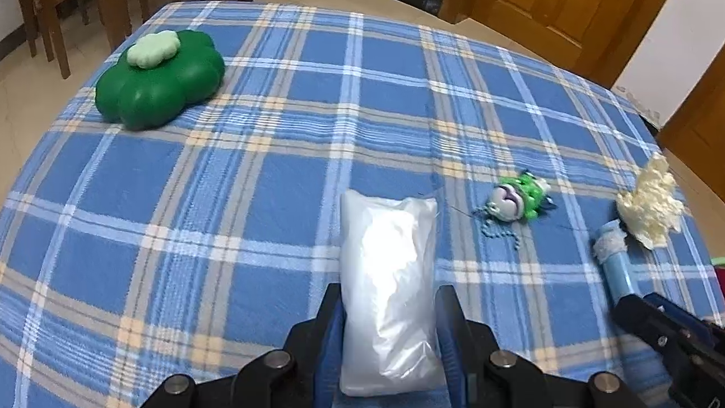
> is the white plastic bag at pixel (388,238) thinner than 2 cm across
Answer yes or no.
no
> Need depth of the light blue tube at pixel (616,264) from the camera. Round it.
about 17 cm
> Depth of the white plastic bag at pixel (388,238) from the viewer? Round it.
about 11 cm
